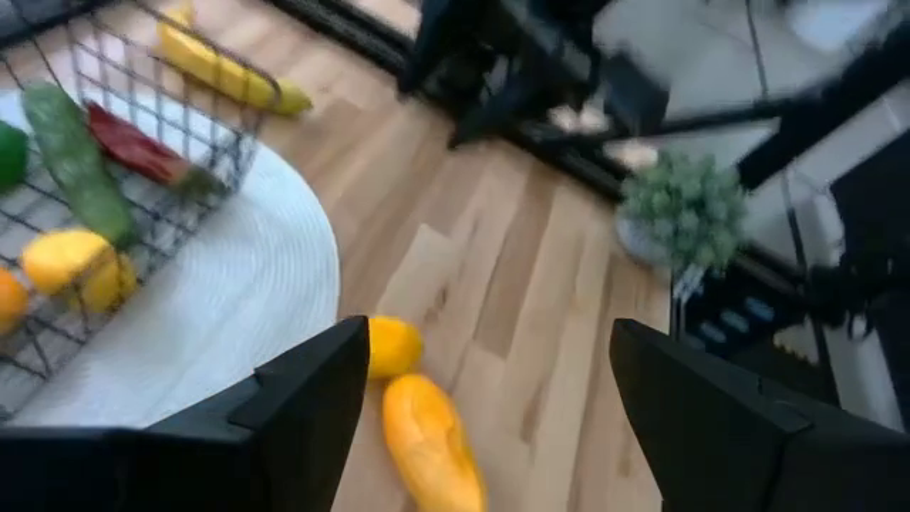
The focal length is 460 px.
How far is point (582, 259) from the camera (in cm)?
54.9
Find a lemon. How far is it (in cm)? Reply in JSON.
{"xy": [74, 268], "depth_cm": 29.4}
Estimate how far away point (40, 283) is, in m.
0.294
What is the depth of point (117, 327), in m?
0.328
